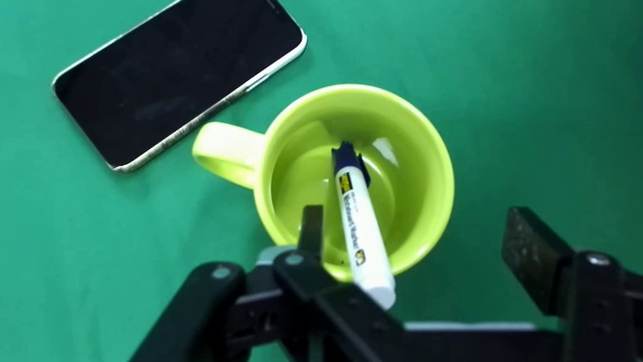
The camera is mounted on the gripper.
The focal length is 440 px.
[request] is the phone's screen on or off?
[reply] the screen looks off, it's all dark.
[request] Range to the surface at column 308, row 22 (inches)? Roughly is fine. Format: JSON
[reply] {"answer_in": 12}
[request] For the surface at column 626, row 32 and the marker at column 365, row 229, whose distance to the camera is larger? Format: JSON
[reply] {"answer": "surface at column 626, row 32"}
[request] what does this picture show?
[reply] a black gripper is near a yellow-green mug with a whiteboard marker in it, next to a phone on a green surface.
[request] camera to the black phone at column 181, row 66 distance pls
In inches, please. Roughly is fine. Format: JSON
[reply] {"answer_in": 11}
